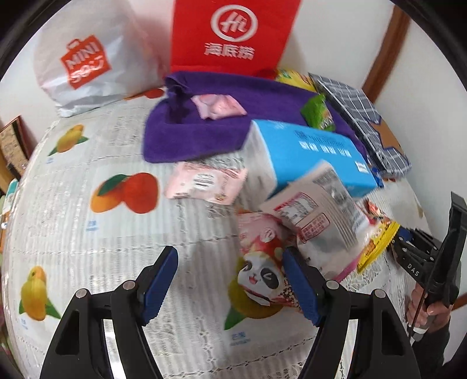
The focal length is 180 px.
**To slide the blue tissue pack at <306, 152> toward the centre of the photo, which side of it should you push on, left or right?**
Right.

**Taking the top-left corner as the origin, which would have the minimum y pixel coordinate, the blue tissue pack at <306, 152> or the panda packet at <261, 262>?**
The blue tissue pack.

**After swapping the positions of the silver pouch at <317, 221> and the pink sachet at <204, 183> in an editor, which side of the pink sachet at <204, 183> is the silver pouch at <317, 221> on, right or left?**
Left.

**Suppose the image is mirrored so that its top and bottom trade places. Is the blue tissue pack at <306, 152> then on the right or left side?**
Right.

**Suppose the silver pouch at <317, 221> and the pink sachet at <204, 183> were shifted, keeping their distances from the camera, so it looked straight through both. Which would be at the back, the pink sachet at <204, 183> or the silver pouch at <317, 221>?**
The pink sachet.

